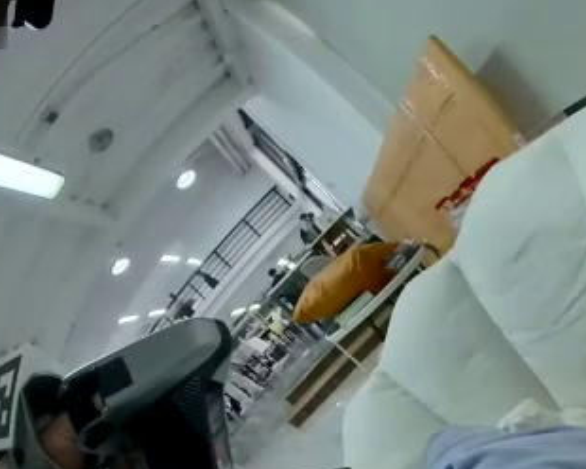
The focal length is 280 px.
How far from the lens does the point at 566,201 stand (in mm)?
260

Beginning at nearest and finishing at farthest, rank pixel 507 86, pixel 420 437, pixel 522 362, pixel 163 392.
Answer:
pixel 163 392
pixel 522 362
pixel 420 437
pixel 507 86

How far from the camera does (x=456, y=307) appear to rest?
41.2 cm

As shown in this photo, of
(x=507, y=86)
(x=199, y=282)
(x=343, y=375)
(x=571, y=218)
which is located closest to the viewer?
(x=571, y=218)

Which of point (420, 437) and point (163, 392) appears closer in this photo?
point (163, 392)

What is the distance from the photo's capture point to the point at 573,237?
24.4 centimetres

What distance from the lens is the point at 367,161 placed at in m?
2.465

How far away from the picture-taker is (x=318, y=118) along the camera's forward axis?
269.3cm

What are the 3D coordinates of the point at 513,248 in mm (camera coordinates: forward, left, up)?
(323, -298, -1)

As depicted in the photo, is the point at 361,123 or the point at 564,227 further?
the point at 361,123

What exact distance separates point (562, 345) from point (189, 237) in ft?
18.575

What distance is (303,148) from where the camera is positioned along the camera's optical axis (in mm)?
3898

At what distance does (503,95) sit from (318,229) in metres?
2.517

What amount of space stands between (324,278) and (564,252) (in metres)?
0.958

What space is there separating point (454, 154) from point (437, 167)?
216mm

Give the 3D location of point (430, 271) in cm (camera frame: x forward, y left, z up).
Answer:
(50.0, -25.6, -6.1)

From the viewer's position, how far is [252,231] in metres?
5.184

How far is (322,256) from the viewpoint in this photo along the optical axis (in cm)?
177.0

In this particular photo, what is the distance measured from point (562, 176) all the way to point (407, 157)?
157.7 cm

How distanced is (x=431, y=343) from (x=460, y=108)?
1.084 metres

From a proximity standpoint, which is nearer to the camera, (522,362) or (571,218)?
(571,218)

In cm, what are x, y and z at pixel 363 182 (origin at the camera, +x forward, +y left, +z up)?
(291.6, -68.1, 54.1)

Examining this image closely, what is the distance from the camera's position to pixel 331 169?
352.5 centimetres
